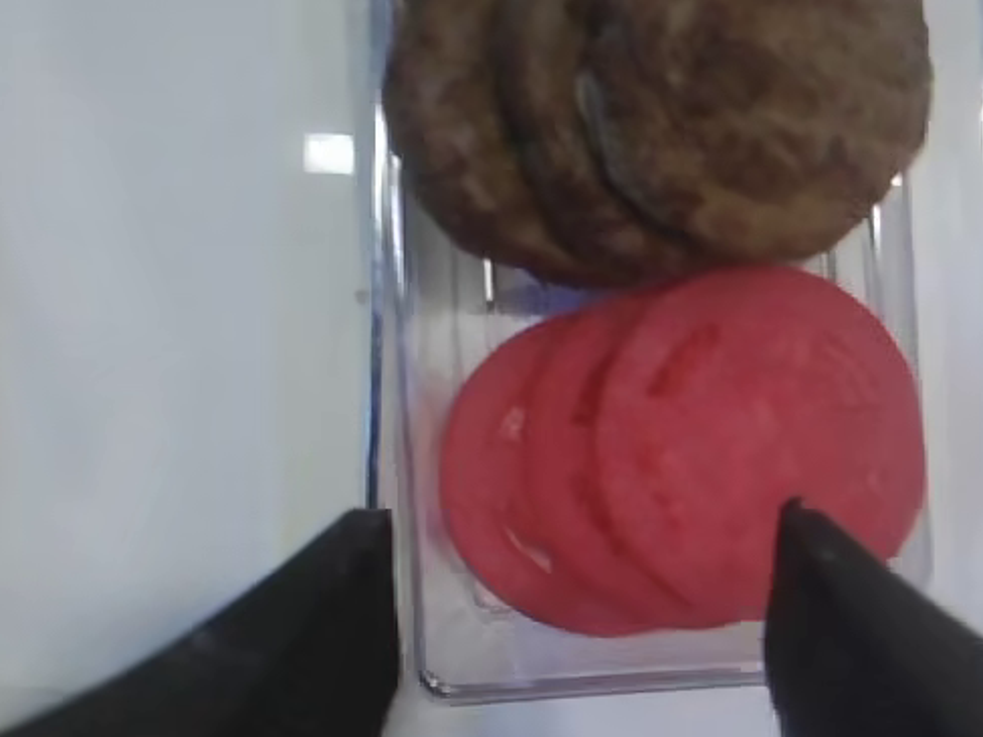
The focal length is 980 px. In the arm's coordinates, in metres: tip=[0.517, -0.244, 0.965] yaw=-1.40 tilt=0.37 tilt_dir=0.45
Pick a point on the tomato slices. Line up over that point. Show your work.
Tomato slices: pixel (689, 445)
Where the gripper would land: (630, 514)
Error right in the image ~ 0.013 m
Error up in the image ~ 0.017 m
Image right, in the arm's axes = (cos(yaw), sin(yaw)) = (cos(-1.40), sin(-1.40)) = (0.170, -0.985)
Image up, in the arm's axes = (-sin(yaw), cos(yaw)) = (0.985, 0.170)
Move = error right * image right + error up * image up = 0.013 * (0.170, -0.985) + 0.017 * (0.985, 0.170) = (0.019, -0.010) m
Goal = tip + move = (0.517, -0.244) + (0.019, -0.010) = (0.536, -0.254) m
Distance to move = sqrt(0.019**2 + (-0.010)**2) = 0.021 m
Lined up already (within 0.02 m)? 0.021 >= 0.02, so no
